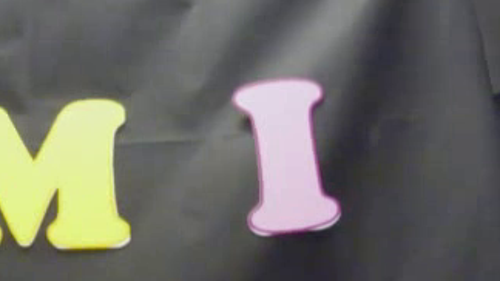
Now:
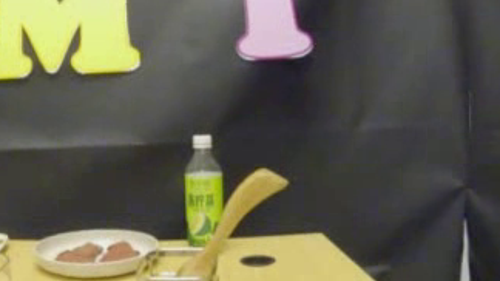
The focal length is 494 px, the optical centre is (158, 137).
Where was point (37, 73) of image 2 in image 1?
[8, 245]
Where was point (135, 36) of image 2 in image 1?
[123, 204]
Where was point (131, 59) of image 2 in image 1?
[120, 233]
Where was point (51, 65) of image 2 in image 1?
[24, 237]
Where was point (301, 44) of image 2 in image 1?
[326, 212]
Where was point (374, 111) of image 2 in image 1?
[410, 278]
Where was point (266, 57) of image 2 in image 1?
[283, 231]
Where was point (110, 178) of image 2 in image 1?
out of view
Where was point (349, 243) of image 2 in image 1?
out of view
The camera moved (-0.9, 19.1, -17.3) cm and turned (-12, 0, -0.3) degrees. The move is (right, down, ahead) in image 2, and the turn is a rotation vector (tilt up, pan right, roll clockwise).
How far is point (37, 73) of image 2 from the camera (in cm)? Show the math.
Same point in image 1: (8, 245)
Lens distortion: too large to triangulate
Depth by eye: about 103.5 cm
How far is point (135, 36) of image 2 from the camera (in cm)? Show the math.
Same point in image 1: (123, 204)
Lens distortion: too large to triangulate
Depth by eye: about 103.3 cm
